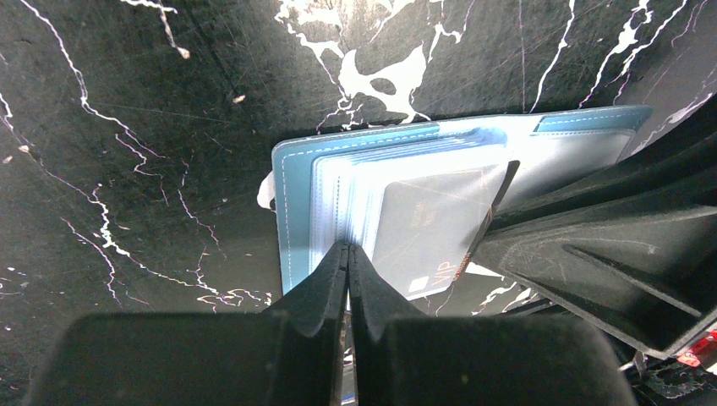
Input: Say the depth of the card holder @ column 296, row 203. Use a full sentence.
Output: From the viewpoint of this photo, the card holder @ column 296, row 203 is 130 millimetres away.
Input: What distance is the spot at pixel column 355, row 278 from the camera at? Use a full sentence.
Output: The depth of the spot at pixel column 355, row 278 is 103 millimetres.
Input: Is the grey credit card @ column 423, row 227 out past 200 millimetres from the camera? Write 1 for yes and 0 for no.
Output: 0
Input: Camera distance of the spot at pixel column 611, row 275? Use a full sentence.
Output: From the look of it, the spot at pixel column 611, row 275 is 146 millimetres from the camera.
Input: What depth would a depth sensor at the camera report for the spot at pixel column 434, row 121? Use a full sentence.
Output: The distance from the camera to the spot at pixel column 434, row 121 is 129 millimetres.
Input: What depth would a depth sensor at the camera report for the spot at pixel column 693, row 121? Use a full sentence.
Output: The distance from the camera to the spot at pixel column 693, row 121 comes out to 146 millimetres.
Input: I'd like the distance from the camera to the spot at pixel column 324, row 304. Use a full sentence.
Output: The distance from the camera to the spot at pixel column 324, row 304 is 82 millimetres.
